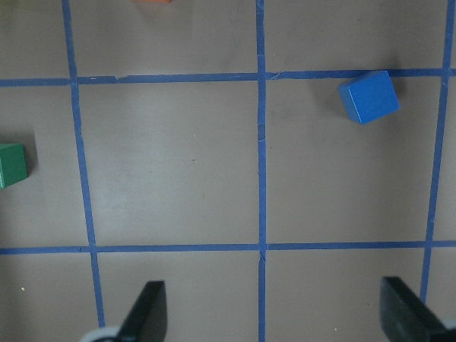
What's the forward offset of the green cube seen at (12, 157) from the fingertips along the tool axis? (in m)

Approx. 0.302 meters.

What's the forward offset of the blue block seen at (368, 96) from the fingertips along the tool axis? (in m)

Approx. 0.265 meters.

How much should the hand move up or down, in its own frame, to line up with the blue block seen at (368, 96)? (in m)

It's 0.102 meters up.

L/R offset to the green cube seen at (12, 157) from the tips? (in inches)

12.4 inches to the left or so.

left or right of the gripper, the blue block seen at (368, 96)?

The answer is right.

